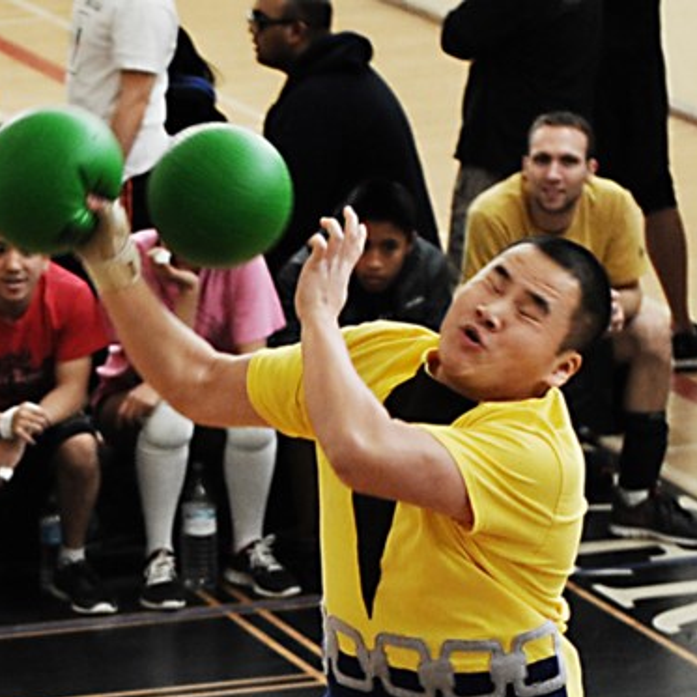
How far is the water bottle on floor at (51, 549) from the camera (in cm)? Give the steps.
Endpoints: (51, 512), (51, 596)
True size ~ 26.8 cm
Size in pixels = 596 - 512 = 84 px
Focal length ~ 6190 px
Distance from the camera = focal length * true size / size in pixels = 6190 * 26.8 / 84 = 1974.9 cm
